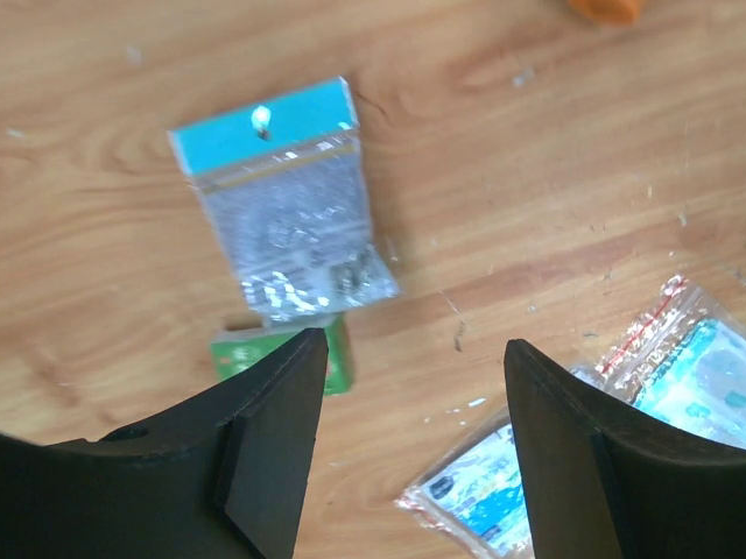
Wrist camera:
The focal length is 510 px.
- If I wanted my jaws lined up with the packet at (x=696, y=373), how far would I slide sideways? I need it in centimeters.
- 13.5 centimeters right or so.
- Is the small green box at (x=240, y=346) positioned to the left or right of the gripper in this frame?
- Looks like left.
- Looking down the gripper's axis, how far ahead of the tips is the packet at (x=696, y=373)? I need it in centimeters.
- Approximately 4.3 centimeters.
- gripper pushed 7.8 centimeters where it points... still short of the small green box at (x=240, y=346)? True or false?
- False
